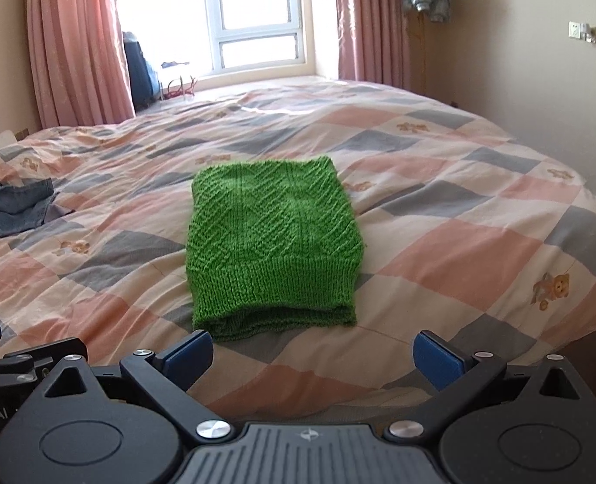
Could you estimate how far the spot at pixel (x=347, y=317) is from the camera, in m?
0.289m
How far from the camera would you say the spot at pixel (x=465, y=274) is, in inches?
12.5in
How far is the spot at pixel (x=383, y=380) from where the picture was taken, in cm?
30.0cm
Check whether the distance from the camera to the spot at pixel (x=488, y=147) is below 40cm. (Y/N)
N
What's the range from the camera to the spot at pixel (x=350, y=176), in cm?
51.7cm
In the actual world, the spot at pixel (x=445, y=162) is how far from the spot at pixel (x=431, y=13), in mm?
1727mm
